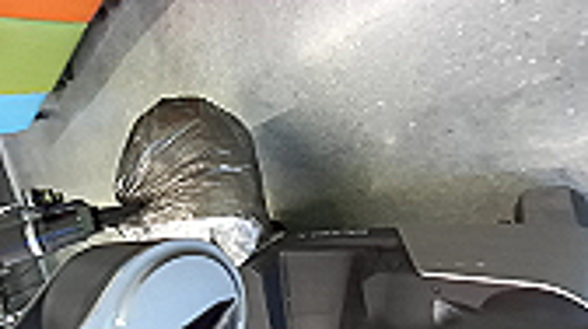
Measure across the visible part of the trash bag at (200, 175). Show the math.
Real size ≈ 23.6 cm
Endpoints: (124, 157), (260, 189)
Size in pixels = √((260 - 124)² + (189 - 157)²) = 140 px
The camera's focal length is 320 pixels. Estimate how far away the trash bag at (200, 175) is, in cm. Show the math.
Depth = focal length · real size / size in pixels = 320 · 23.6 / 140 = 53.9 cm
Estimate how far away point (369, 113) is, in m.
0.621
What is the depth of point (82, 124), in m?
1.533
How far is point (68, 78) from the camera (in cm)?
145.9
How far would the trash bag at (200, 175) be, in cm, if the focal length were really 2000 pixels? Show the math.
Depth = focal length · real size / size in pixels = 2000 · 23.6 / 140 = 337.1 cm
